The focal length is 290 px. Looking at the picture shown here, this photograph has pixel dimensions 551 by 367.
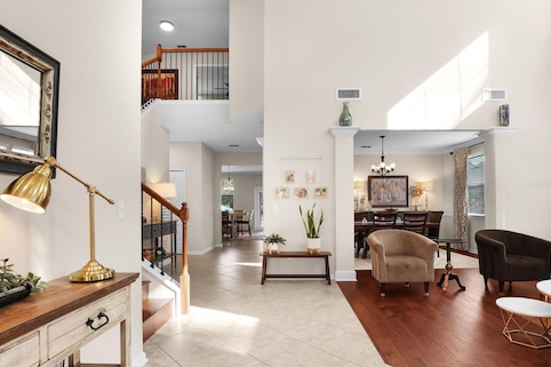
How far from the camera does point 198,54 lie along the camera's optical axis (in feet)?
25.1

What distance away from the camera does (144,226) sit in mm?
4422

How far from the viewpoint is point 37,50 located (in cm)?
141

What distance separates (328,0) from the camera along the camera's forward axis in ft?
16.3

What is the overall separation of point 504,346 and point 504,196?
321 centimetres

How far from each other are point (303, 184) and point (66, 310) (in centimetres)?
392

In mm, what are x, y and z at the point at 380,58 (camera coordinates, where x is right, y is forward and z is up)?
(1737, 4861, 2018)

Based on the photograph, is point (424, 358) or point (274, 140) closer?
point (424, 358)

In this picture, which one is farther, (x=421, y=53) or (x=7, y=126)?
(x=421, y=53)

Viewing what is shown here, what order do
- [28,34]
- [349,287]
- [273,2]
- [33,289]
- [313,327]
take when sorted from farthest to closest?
[273,2]
[349,287]
[313,327]
[28,34]
[33,289]

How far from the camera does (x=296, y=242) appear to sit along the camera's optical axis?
4.69 meters

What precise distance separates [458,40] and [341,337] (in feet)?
16.5

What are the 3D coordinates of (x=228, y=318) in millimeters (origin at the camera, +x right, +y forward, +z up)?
(-494, 3032, -1446)

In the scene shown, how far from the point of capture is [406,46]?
15.9 feet

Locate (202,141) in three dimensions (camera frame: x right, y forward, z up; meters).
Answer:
(-1.80, 7.60, 1.02)

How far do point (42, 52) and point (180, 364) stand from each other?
2.11 metres

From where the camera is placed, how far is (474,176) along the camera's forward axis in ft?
23.9

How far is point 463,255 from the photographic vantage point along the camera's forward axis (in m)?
6.47

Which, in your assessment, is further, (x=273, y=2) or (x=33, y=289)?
(x=273, y=2)

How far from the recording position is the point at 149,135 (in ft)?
18.7

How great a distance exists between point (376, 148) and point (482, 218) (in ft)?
10.3

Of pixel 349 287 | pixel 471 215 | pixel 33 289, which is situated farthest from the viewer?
pixel 471 215

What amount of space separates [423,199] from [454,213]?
0.95 m
